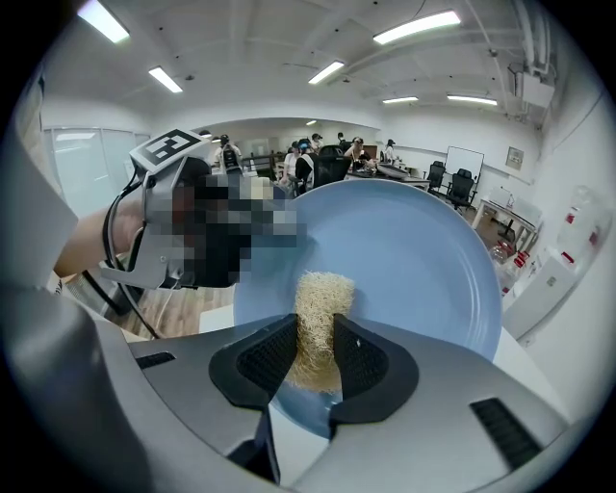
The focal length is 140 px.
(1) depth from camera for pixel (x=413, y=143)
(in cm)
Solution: Around 414.3 centimeters.
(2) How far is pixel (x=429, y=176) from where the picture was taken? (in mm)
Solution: The depth is 3732 millimeters.
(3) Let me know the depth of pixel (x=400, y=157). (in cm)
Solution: Pixel (x=400, y=157) sits about 480.7 centimeters away.
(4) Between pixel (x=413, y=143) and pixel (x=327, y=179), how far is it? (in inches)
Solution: 211.7 inches
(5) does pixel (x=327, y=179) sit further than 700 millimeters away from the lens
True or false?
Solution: True.
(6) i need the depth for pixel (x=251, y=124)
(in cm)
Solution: 365.9 centimeters.
